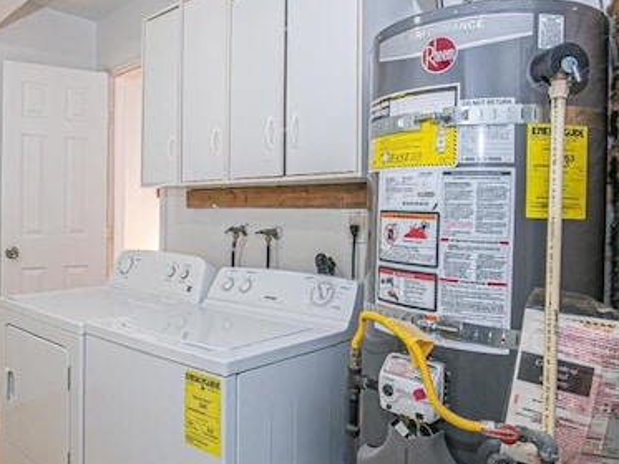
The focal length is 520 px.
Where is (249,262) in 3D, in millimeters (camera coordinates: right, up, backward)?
(-285, -143, -2399)

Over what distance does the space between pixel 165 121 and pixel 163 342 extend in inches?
47.7

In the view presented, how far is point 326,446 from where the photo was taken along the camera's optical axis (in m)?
1.60

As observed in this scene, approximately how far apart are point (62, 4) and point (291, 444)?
3.08 meters

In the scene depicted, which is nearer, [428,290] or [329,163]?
[428,290]

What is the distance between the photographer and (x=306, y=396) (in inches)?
60.1

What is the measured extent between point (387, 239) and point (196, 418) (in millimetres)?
680

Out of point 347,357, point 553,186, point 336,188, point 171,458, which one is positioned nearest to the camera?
point 553,186

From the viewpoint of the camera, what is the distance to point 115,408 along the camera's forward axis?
1574 millimetres

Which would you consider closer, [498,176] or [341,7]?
[498,176]

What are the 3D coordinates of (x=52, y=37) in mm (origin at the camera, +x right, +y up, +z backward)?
(-1726, 1308, -3269)

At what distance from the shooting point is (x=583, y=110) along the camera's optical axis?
1.08 metres

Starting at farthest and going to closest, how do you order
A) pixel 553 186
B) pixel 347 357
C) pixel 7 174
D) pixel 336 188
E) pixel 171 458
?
pixel 7 174 > pixel 336 188 > pixel 347 357 > pixel 171 458 > pixel 553 186

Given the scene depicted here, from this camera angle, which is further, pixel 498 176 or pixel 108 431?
pixel 108 431

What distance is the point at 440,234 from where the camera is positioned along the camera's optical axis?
1080mm

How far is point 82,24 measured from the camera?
11.2ft

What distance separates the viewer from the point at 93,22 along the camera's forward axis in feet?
11.4

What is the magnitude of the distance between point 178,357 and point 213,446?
25 cm

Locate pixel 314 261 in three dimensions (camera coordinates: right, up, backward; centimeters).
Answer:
(1, -12, -214)

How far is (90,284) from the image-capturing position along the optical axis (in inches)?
131

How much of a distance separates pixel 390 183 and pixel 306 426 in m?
0.79

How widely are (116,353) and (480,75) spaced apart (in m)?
1.28

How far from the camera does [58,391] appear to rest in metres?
1.78
